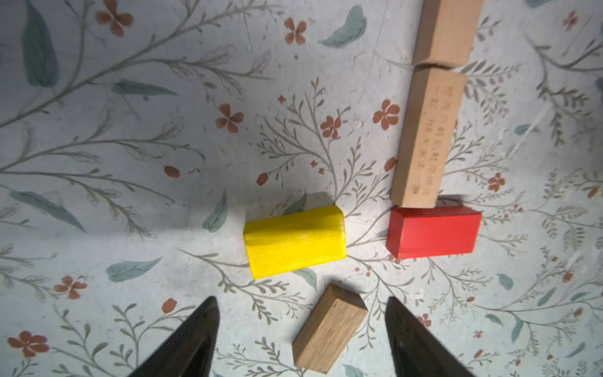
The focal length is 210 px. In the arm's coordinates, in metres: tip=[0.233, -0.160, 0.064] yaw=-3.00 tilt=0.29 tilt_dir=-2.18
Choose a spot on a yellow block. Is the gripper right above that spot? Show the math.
Yellow block: at (296, 241)
Spot straight below the gripper: (289, 263)
Gap right in the picture ≈ 0.005 m
Gap up in the picture ≈ 0.013 m
Picture right, in the arm's axes = (cos(yaw), sin(yaw)) = (cos(-3.00), sin(-3.00)) = (-0.990, -0.141)
Picture up, in the arm's axes = (-sin(yaw), cos(yaw)) = (0.141, -0.990)
Move = gap right * picture right + gap up * picture up = 0.005 * (-0.990, -0.141) + 0.013 * (0.141, -0.990) = (-0.003, -0.014) m
Goal = tip + move = (0.233, -0.160) + (-0.003, -0.014) = (0.230, -0.174) m
Distance to move = sqrt((-0.003)^2 + (-0.014)^2) = 0.014 m
Lined up (within 0.02 m)? 0.014 < 0.02, so yes
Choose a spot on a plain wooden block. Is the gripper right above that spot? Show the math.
Plain wooden block: at (340, 312)
Spot straight below the gripper: (289, 263)
Gap right in the picture ≈ 0.035 m
Gap up in the picture ≈ -0.040 m
Picture right, in the arm's axes = (cos(yaw), sin(yaw)) = (cos(-3.00), sin(-3.00)) = (-0.990, -0.141)
Picture up, in the arm's axes = (-sin(yaw), cos(yaw)) = (0.141, -0.990)
Move = gap right * picture right + gap up * picture up = 0.035 * (-0.990, -0.141) + (-0.040) * (0.141, -0.990) = (-0.040, 0.035) m
Goal = tip + move = (0.233, -0.160) + (-0.040, 0.035) = (0.193, -0.125) m
Distance to move = sqrt((-0.040)^2 + 0.035^2) = 0.053 m
Lined up (within 0.02 m)? 0.053 >= 0.02, so no
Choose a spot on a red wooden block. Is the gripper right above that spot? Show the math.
Red wooden block: at (438, 231)
Spot straight below the gripper: (289, 263)
Gap right in the picture ≈ 0.101 m
Gap up in the picture ≈ 0.011 m
Picture right, in the arm's axes = (cos(yaw), sin(yaw)) = (cos(-3.00), sin(-3.00)) = (-0.990, -0.141)
Picture up, in the arm's axes = (-sin(yaw), cos(yaw)) = (0.141, -0.990)
Move = gap right * picture right + gap up * picture up = 0.101 * (-0.990, -0.141) + 0.011 * (0.141, -0.990) = (-0.098, -0.025) m
Goal = tip + move = (0.233, -0.160) + (-0.098, -0.025) = (0.135, -0.185) m
Distance to move = sqrt((-0.098)^2 + (-0.025)^2) = 0.101 m
Lined up (within 0.02 m)? 0.101 >= 0.02, so no
